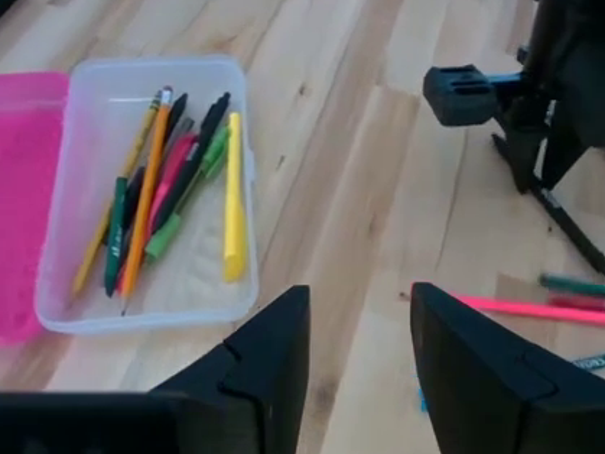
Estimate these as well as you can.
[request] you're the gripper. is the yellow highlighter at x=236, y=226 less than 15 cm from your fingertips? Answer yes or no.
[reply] no
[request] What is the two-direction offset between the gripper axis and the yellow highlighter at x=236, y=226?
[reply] left by 7.1 cm / down by 5.8 cm
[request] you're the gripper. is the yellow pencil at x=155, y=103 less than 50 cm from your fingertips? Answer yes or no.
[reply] yes
